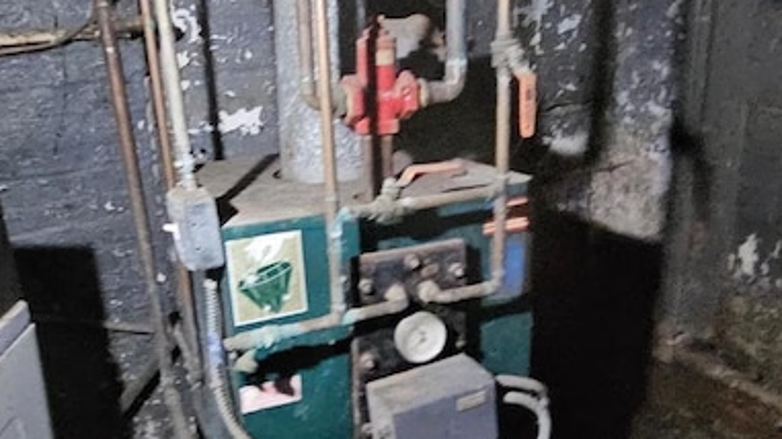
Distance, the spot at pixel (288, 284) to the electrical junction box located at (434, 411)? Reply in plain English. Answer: The spot at pixel (288, 284) and the electrical junction box located at (434, 411) are 9.0 in apart.
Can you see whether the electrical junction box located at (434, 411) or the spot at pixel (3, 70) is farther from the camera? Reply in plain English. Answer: From the camera's viewpoint, the farther of the electrical junction box located at (434, 411) and the spot at pixel (3, 70) is the spot at pixel (3, 70).
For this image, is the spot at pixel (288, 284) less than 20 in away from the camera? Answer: no
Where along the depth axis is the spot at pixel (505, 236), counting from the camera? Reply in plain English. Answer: The depth of the spot at pixel (505, 236) is 43.9 in.
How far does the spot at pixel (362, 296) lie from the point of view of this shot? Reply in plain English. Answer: Along the camera's viewing axis, the spot at pixel (362, 296) is 41.5 in out.
